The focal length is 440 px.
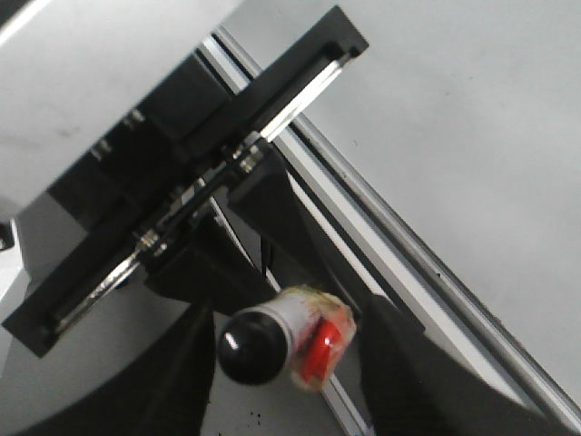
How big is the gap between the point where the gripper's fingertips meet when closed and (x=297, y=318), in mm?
4

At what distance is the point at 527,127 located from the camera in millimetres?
238

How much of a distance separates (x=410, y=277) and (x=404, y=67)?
18.1cm

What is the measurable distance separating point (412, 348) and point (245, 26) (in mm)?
497

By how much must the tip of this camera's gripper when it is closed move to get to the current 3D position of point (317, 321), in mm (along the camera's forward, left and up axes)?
(25, -7, -4)

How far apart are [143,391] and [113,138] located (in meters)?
0.087

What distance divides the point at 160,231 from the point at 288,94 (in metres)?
0.066

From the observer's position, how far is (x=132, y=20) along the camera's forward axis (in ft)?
0.242

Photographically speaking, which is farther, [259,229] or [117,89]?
[259,229]

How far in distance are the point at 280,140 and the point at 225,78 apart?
15.3cm

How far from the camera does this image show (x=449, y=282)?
1.099 feet

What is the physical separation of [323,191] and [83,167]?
327 mm

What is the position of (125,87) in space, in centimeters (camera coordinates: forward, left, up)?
(7.7, 2.9, 2.1)

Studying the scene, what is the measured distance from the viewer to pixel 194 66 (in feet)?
0.469

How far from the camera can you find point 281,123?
16.1 cm

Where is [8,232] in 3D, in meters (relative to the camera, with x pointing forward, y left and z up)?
(0.420, 0.267, -0.023)

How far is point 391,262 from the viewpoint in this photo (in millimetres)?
400

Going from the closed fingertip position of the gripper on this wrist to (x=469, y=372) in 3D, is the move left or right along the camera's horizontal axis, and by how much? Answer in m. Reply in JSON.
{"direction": "right", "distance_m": 0.030}

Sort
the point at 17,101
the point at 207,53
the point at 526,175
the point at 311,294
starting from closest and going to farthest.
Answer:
1. the point at 17,101
2. the point at 311,294
3. the point at 526,175
4. the point at 207,53

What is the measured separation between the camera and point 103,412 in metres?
0.067

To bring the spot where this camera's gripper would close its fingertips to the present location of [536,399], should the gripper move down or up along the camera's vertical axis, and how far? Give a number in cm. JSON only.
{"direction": "down", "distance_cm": 9.9}

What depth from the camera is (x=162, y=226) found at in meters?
0.154

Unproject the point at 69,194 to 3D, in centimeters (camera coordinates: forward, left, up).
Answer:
(14.9, 7.5, 0.5)

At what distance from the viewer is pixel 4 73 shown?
0.224ft

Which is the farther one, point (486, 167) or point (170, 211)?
point (486, 167)

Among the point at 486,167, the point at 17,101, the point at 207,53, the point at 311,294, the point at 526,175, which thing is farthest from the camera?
the point at 207,53

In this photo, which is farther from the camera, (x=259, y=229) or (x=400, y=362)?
(x=259, y=229)
